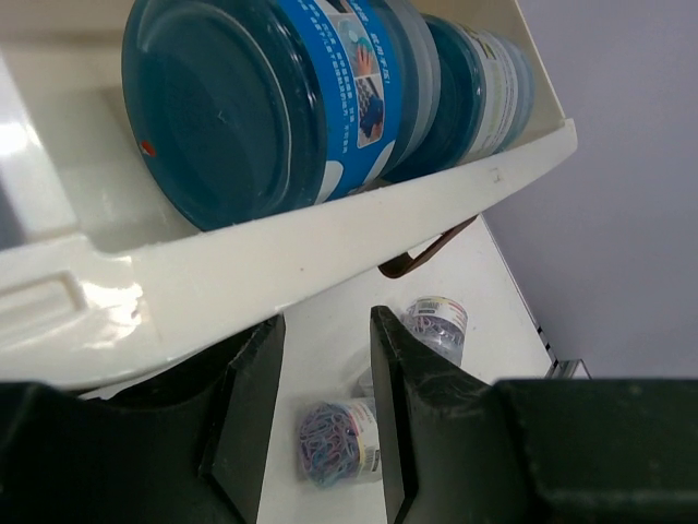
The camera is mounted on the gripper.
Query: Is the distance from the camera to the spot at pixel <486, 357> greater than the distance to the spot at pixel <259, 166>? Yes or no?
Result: yes
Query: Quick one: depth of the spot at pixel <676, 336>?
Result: roughly 590 mm
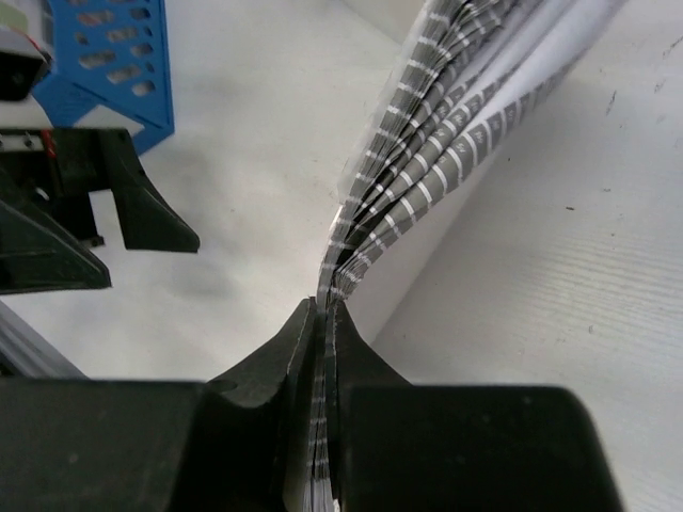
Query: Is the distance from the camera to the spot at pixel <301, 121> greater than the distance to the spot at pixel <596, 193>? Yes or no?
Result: yes
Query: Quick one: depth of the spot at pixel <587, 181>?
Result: roughly 251 mm
